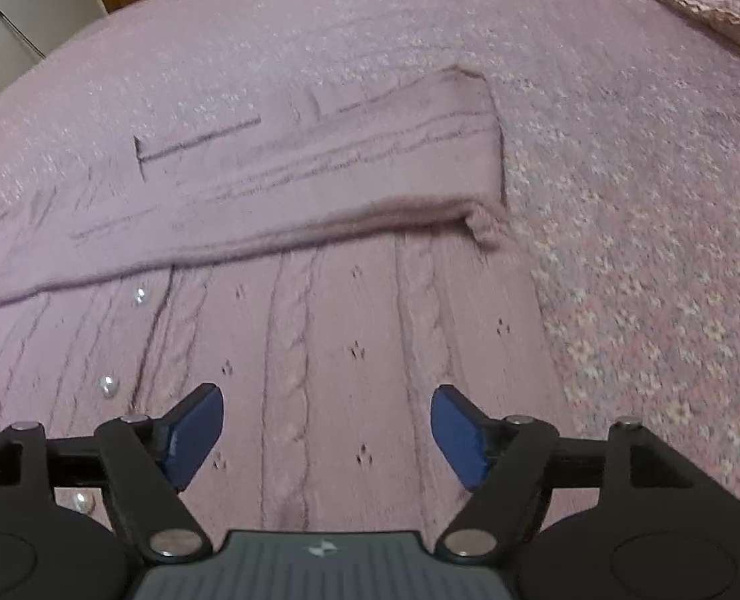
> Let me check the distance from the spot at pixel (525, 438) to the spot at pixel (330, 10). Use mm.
Roughly 683 mm
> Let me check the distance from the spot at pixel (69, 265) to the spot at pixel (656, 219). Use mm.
Roughly 402 mm
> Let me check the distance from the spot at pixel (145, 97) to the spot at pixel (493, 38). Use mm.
Roughly 425 mm
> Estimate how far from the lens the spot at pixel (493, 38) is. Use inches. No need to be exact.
Roughly 17 in
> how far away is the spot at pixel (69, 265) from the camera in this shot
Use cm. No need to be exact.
Roughly 33 cm
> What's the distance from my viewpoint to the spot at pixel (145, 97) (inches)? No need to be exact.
Roughly 22 in
